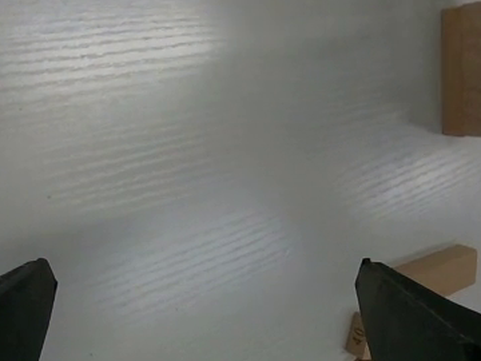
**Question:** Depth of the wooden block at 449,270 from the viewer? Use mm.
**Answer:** 332 millimetres

